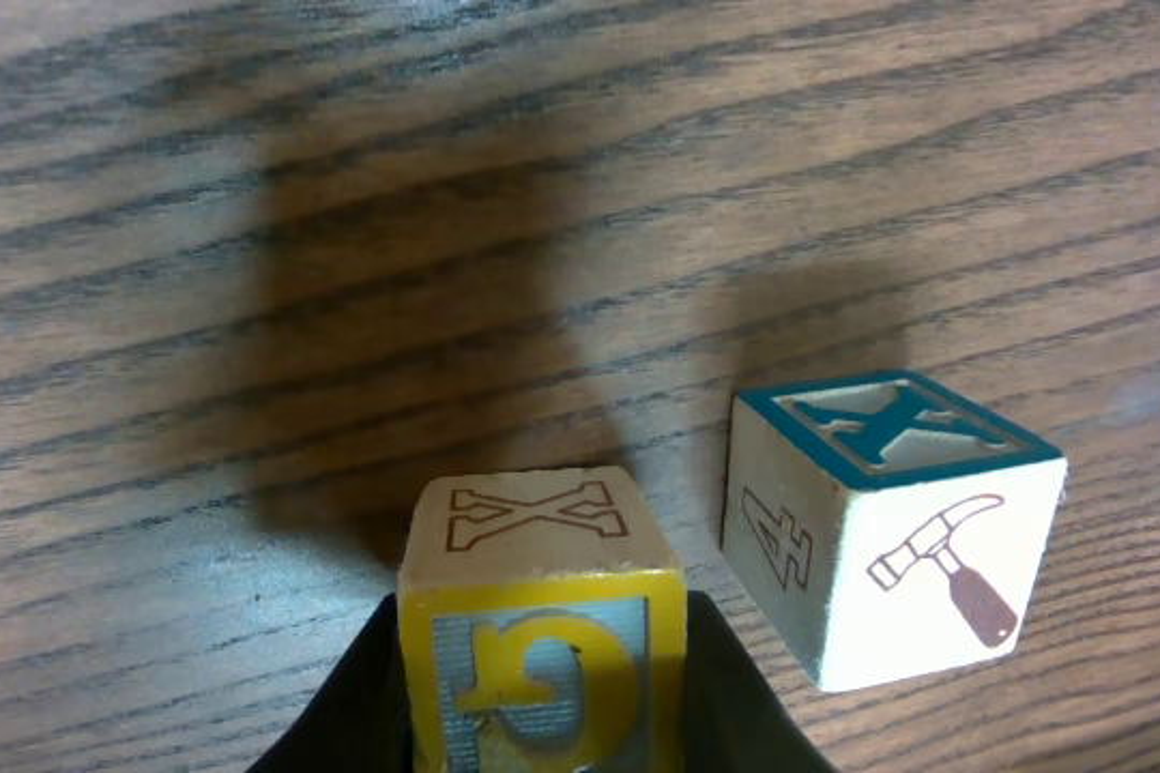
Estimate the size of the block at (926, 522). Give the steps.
Actual span: about 4.4 cm
Edge pixels: (723, 550), (1056, 505)
Apparent span = sqrt((1056 - 723)^2 + (550 - 505)^2) = 336 px
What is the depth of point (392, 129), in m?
0.080
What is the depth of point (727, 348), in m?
0.100
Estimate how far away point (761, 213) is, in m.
0.093
